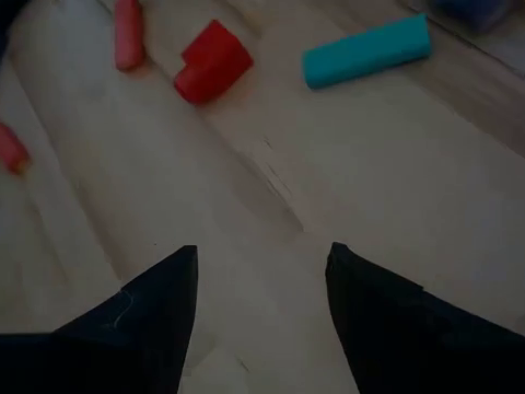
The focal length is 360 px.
> Is a leftward move in the image the correct choice for getting from the cyan block at pixel 393,44 to the chunky red block at pixel 218,59?
Yes.
> An arrow in the image starts at the cyan block at pixel 393,44 and ends at the chunky red block at pixel 218,59. Ignoring vertical movement, which way does it point, right or left?
Left.
